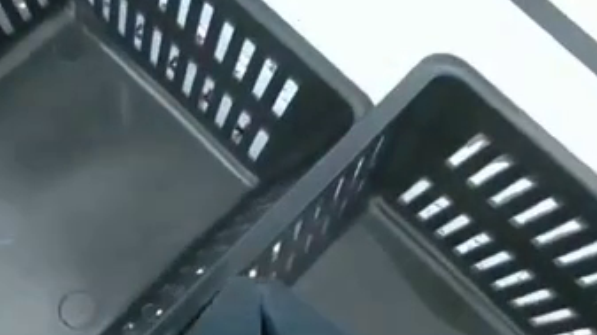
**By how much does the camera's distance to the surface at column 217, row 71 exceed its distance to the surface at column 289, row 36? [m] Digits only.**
0.022

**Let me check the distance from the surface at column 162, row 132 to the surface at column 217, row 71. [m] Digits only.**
0.029

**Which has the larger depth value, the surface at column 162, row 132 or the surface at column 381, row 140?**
surface at column 162, row 132

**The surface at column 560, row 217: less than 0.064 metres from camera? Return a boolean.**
False

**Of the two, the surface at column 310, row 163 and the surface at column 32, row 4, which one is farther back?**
surface at column 32, row 4

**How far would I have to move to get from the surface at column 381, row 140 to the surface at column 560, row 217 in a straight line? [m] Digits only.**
0.044

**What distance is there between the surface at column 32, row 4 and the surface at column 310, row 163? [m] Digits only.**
0.098

